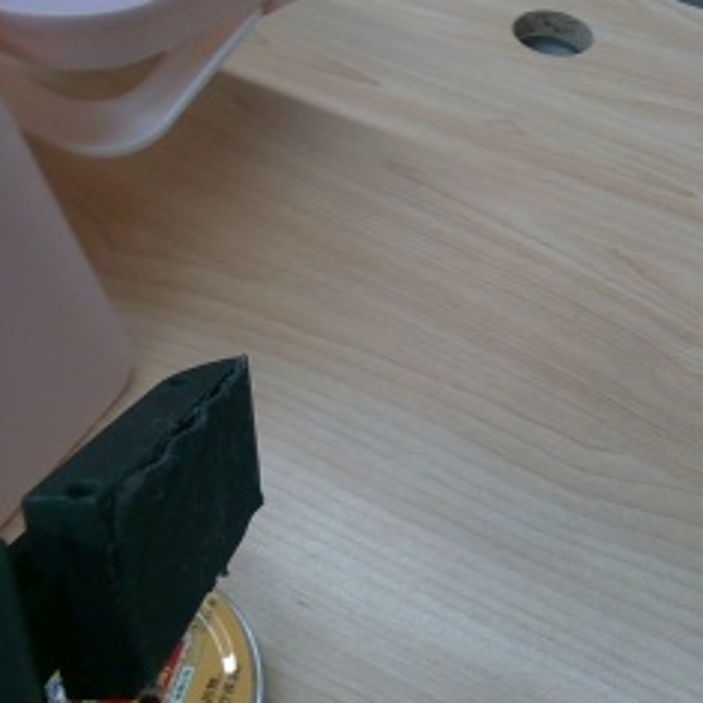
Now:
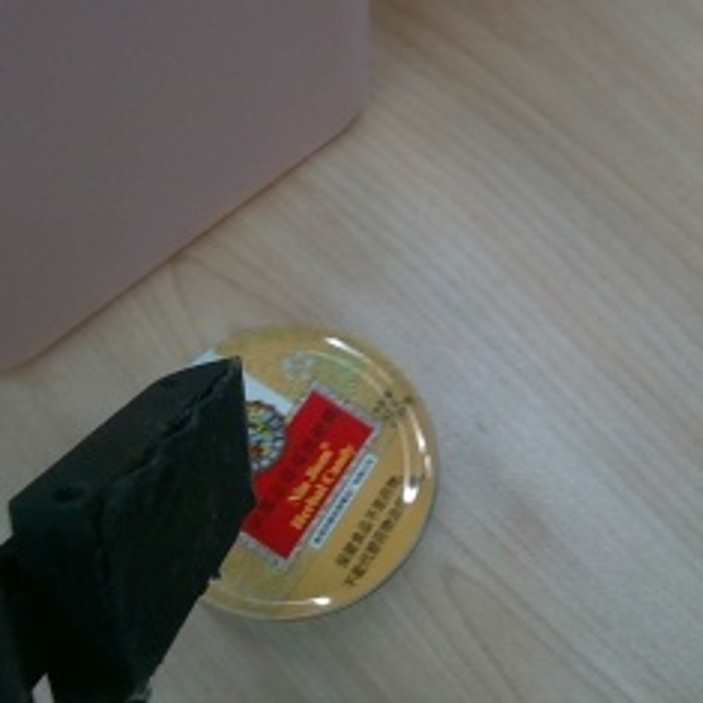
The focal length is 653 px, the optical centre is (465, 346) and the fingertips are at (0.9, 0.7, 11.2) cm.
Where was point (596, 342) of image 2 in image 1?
[385, 493]
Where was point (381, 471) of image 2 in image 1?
[200, 676]
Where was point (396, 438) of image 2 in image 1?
[208, 642]
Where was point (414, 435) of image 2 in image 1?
[224, 633]
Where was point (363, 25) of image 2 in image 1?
[100, 310]
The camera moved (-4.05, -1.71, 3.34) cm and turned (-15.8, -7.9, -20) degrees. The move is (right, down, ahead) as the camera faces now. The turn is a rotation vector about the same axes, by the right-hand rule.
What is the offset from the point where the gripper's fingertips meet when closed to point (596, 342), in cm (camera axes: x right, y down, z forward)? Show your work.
Match in image 1: (385, 493)
Lens distortion: small
With the camera's turn undone = (385, 493) rotated by (15.8, 7.9, 20) degrees = (462, 294)
Shift in x = 462 − 596 = -134 px
Pixels from centre = 462 − 465 = -3 px
Depth = (focal length × move right − pixels from centre × move ahead) / shift = (653 × (-4.05) − (-3) × 3.34) / (-134) = (-2644.65 − (-10.02)) / (-134) = -2634.63 / (-134) = 19.7 cm
Right of the camera = (x − centre x) × depth / focal length = (596 − 465) × 19.7 / 653 = 4.0 cm
Down from the camera = (y − centre y) × depth / focal length = (342 − 346) × 19.7 / 653 = -0.1 cm
Offset = (right, down, depth) − fingertips = (4.0, -0.1, 19.7) − (0.9, 0.7, 11.2) = (3.1, -0.8, 8.5) cm
Between the fingers? no
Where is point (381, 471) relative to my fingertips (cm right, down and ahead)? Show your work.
Match in image 1: (200, 676)
Lens distortion: small
With the camera's turn undone = (200, 676) rotated by (15.8, 7.9, 20) degrees = (259, 386)
Shift in x = 259 − 381 = -122 px
Pixels from centre = 259 − 465 = -206 px
Depth = (focal length × move right − pixels from centre × move ahead) / shift = (653 × (-4.05) − (-206) × 3.34) / (-122) = (-2644.65 − (-688.04)) / (-122) = -1956.61 / (-122) = 16.0 cm
Right of the camera = (x − centre x) × depth / focal length = (381 − 465) × 16.0 / 653 = -2.1 cm
Down from the camera = (y − centre y) × depth / focal length = (471 − 346) × 16.0 / 653 = 3.1 cm
Offset = (right, down, depth) − fingertips = (-2.1, 3.1, 16.0) − (0.9, 0.7, 11.2) = (-3.0, 2.4, 4.8) cm
Between the fingers? no
